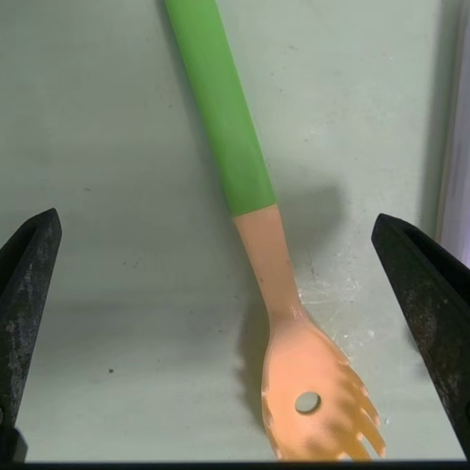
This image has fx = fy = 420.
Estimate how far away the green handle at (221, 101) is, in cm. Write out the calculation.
Actual size ≈ 1.4 cm
Opposite edges: (199, 108), (242, 95)
Apparent size = √((242 − 199)² + (108 − 95)²) = 45 px
Depth = focal length × actual size / apparent size = 420 × 1.4 / 45 = 13.1 cm
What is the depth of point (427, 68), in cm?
13.7
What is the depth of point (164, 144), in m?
0.138
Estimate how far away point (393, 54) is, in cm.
13.6
